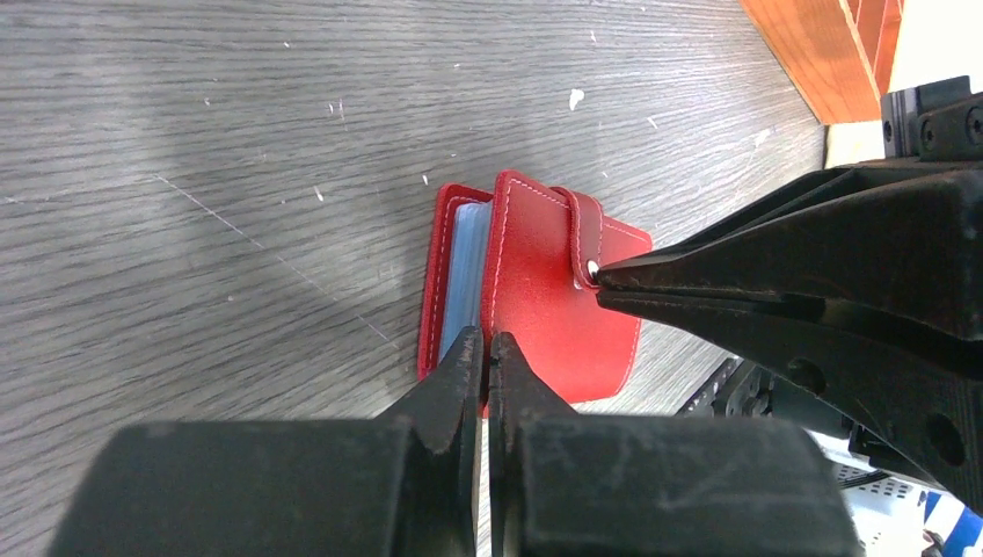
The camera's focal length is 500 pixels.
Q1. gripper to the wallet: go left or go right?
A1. Right

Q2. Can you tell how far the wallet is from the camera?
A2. 164mm

